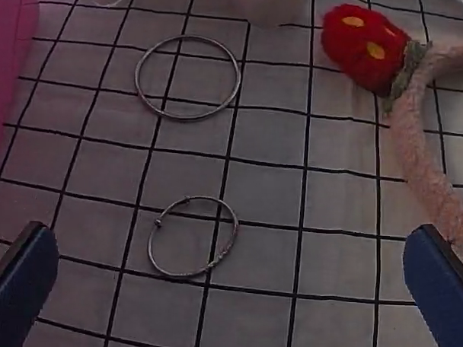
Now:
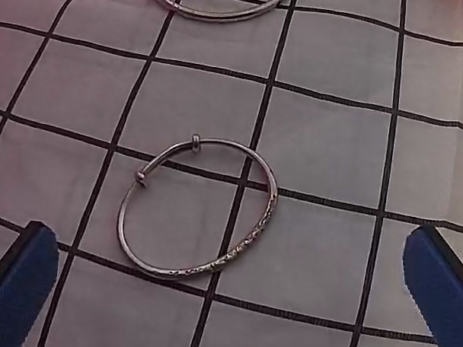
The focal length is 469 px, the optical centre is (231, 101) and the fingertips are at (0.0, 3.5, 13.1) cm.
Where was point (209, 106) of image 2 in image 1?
[192, 176]
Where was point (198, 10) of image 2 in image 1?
[177, 114]
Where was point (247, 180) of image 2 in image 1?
[220, 218]
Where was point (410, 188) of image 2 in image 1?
[318, 212]
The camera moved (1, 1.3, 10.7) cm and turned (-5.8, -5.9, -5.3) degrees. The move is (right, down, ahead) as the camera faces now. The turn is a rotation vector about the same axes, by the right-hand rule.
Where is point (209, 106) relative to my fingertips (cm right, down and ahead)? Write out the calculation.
Same point in image 1: (192, 176)
Lens distortion: small
Without the rotation = (192, 176) rotated by (5.8, 5.9, 5.3) degrees = (236, 126)
Disparity in x = 236 - 209 = 27 px
Pixels from centre = 236 - 231 = 5 px
Depth = (focal length * move right - pixels from centre * move ahead) / disparity = (469 * 1 - 5 * 10.7) / 27 = (469 - 53.5) / 27 = 415.5 / 27 = 15.4 cm
Right of the camera = (x - centre x) * depth / focal length = (209 - 231) * 15.4 / 469 = -0.7 cm
Down from the camera = (y - centre y) * depth / focal length = (106 - 101) * 15.4 / 469 = 0.2 cm
From the fingertips = (right, down, depth) - fingertips = (-0.7, 0.2, 15.4) - (0.0, 3.5, 13.1) = (-0.7, -3.3, 2.3) cm
Between the fingers? no
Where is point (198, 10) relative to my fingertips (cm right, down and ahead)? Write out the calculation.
Same point in image 1: (177, 114)
Lens distortion: small
Without the rotation = (177, 114) rotated by (5.8, 5.9, 5.3) degrees = (227, 64)
Disparity in y = 64 - 10 = 54 px
Pixels from centre = 64 - 101 = -37 px
Depth = (focal length * move down - pixels from centre * move ahead) / disparity = (469 * 1.3 - (-37) * 10.7) / 54 = (609.7 - (-395.9)) / 54 = 1005.6 / 54 = 18.6 cm
Right of the camera = (x - centre x) * depth / focal length = (198 - 231) * 18.6 / 469 = -1.3 cm
Down from the camera = (y - centre y) * depth / focal length = (10 - 101) * 18.6 / 469 = -3.6 cm
From the fingertips = (right, down, depth) - fingertips = (-1.3, -3.6, 18.6) - (0.0, 3.5, 13.1) = (-1.3, -7.1, 5.5) cm
Between the fingers? no
